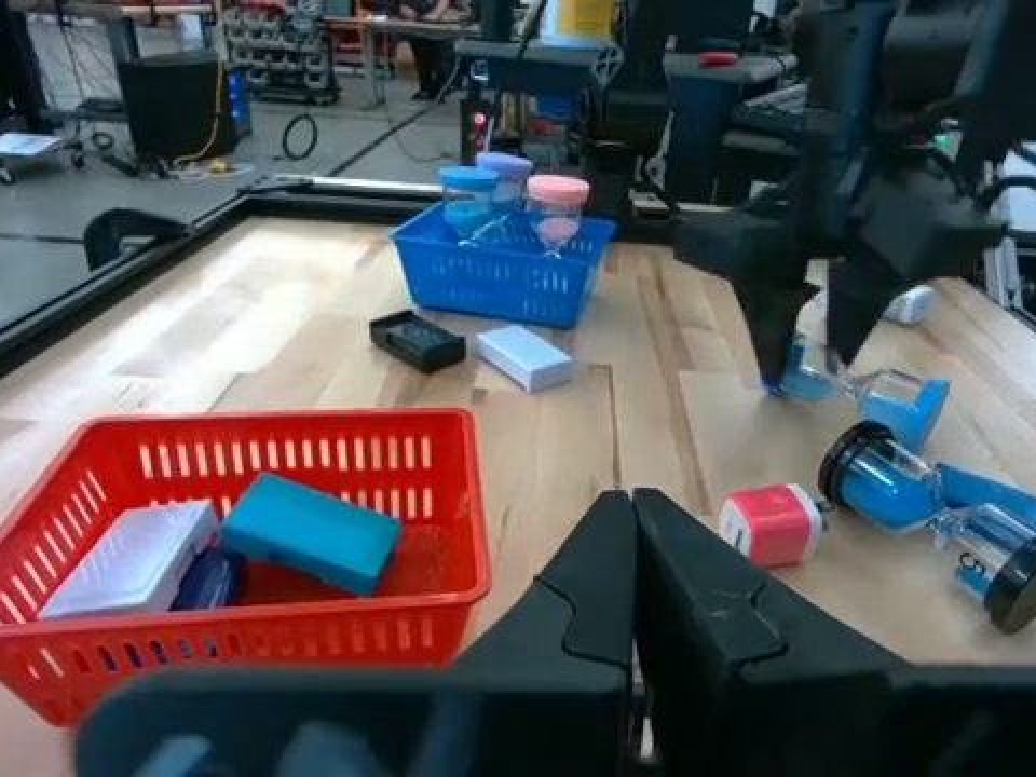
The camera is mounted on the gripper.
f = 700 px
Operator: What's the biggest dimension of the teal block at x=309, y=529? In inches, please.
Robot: It comes to about 2.5 inches.
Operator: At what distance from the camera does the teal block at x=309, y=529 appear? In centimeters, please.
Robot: The depth is 27.1 centimeters.
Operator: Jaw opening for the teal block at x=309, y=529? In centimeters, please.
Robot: I'd estimate 3.4 centimeters.
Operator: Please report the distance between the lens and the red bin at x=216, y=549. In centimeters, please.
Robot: 26.5 centimeters.
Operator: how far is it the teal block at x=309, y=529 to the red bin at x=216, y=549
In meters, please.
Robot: 0.035 meters or so.
